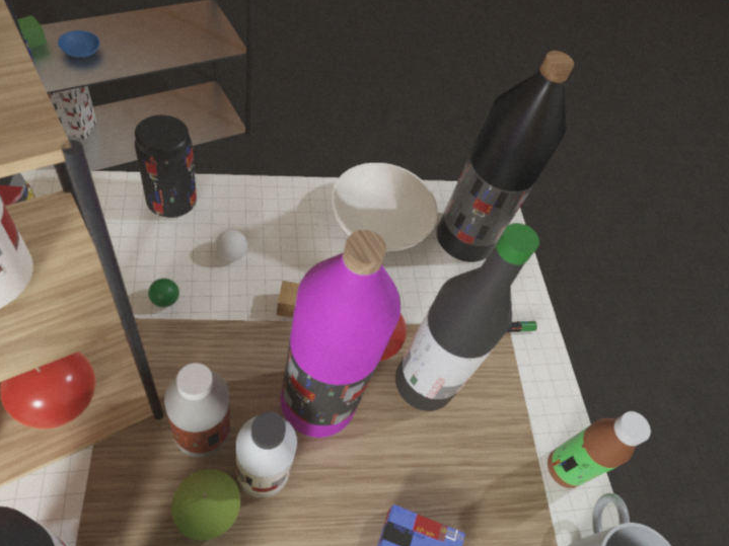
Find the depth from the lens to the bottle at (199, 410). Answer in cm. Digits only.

54.5

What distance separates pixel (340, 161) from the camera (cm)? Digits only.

183.4

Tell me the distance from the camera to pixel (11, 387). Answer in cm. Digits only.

56.4

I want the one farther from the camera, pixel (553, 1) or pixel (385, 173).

pixel (553, 1)

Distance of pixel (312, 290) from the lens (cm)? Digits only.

47.3

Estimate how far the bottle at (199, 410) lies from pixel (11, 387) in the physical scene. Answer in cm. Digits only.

18.1

